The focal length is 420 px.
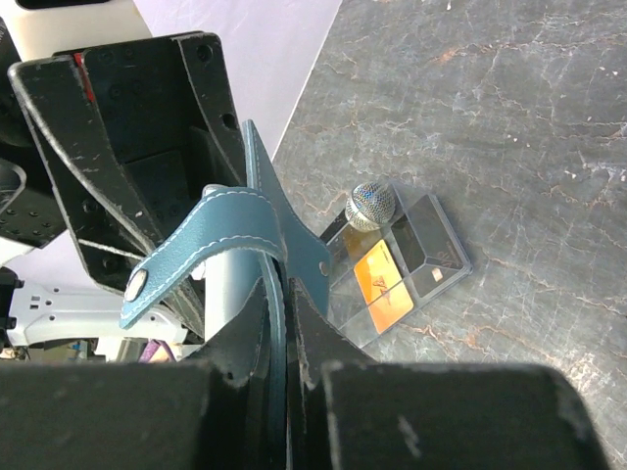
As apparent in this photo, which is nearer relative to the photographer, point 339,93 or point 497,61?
point 497,61

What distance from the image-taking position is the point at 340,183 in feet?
1.85

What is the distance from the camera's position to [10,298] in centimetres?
43.2

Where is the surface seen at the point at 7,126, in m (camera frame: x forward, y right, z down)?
(0.224, -0.171, -0.061)

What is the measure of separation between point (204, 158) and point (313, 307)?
4.45 inches

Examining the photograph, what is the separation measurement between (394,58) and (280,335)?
493mm

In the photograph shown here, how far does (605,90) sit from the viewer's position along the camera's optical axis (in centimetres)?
31.5

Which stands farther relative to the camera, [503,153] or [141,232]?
[503,153]

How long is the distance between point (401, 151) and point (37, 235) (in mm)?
362

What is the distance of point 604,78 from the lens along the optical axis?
31.7 cm

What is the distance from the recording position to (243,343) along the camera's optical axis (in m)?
0.09

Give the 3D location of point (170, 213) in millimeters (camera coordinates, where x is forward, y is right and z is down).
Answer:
(197, -68, -10)

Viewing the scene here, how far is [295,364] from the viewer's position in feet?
0.25

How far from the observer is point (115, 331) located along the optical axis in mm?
480

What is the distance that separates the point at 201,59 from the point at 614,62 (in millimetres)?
296

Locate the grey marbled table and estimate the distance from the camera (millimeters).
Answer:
(557,147), 336 millimeters

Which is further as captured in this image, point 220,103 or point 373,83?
point 373,83

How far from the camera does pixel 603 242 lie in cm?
30.0

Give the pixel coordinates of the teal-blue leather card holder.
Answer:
(287,230)
